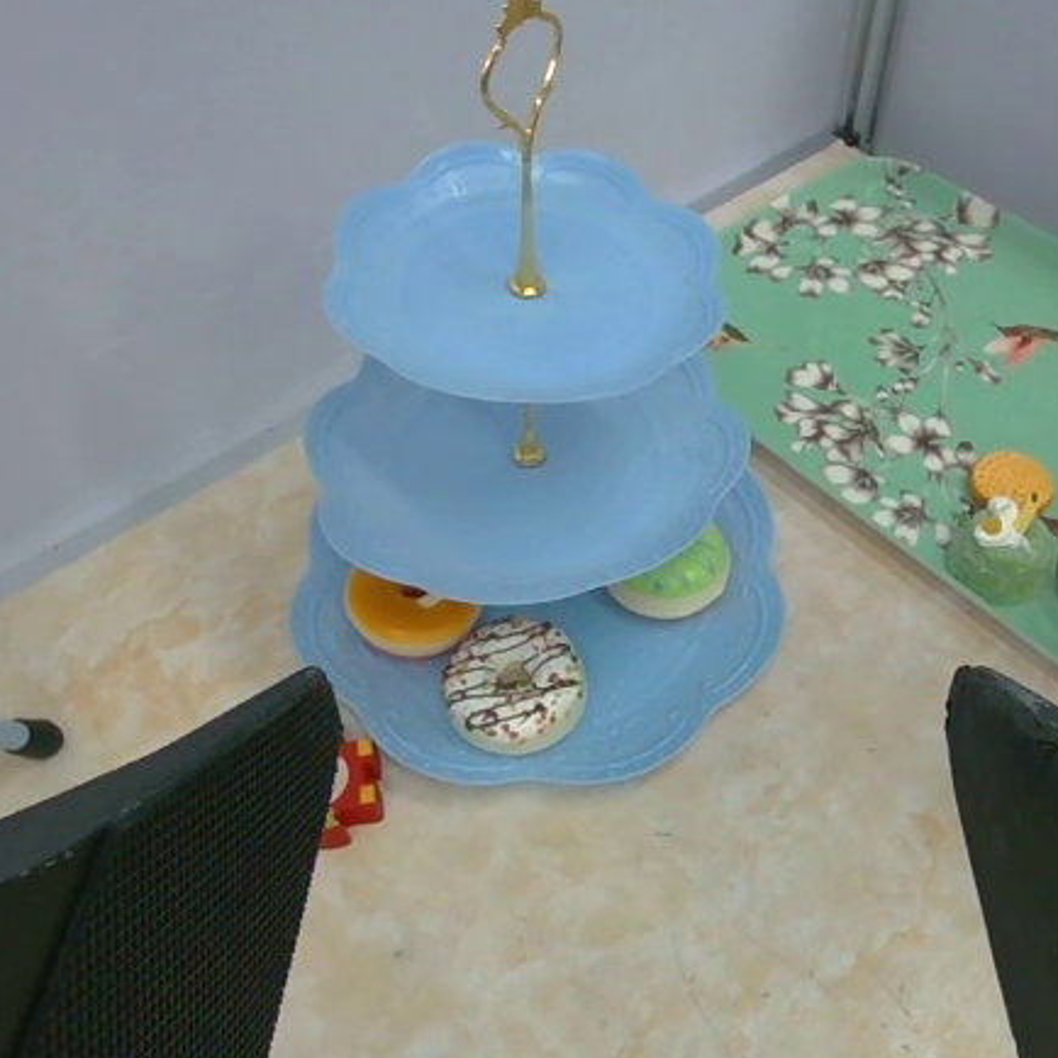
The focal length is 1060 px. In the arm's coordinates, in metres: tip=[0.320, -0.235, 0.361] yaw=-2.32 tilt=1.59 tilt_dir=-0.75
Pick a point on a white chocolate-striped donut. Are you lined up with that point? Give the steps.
White chocolate-striped donut: pixel (513, 681)
Where the gripper would land, going straight down: below the picture
Error right in the picture ≈ -0.065 m
Error up in the picture ≈ 0.205 m
Picture right, in the arm's axes = (cos(yaw), sin(yaw)) = (cos(-2.32), sin(-2.32)) = (-0.681, -0.732)
Picture up, in the arm's axes = (-sin(yaw), cos(yaw)) = (0.732, -0.681)
Move = error right × picture right + error up × picture up = -0.065 × (-0.681, -0.732) + 0.205 × (0.732, -0.681) = (0.194, -0.092) m
Goal = tip + move = (0.320, -0.235) + (0.194, -0.092) = (0.514, -0.327) m
Distance to move = √(0.194² + (-0.092)²) = 0.215 m
Lined up (within 0.02 m)? 0.215 ≥ 0.02, so no
